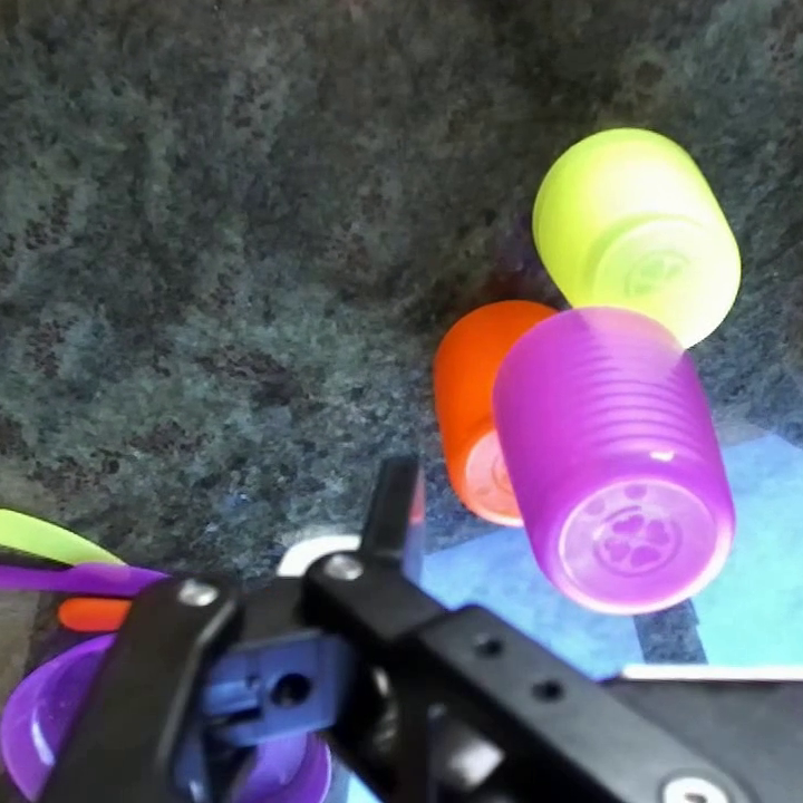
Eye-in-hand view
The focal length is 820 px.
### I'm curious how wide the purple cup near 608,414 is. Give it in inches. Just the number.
2.4

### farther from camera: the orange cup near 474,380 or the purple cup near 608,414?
orange cup

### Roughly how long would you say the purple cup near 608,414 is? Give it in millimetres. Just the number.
101

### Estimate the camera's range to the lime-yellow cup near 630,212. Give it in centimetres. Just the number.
27.7

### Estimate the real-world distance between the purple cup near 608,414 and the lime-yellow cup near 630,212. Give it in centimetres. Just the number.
8.3

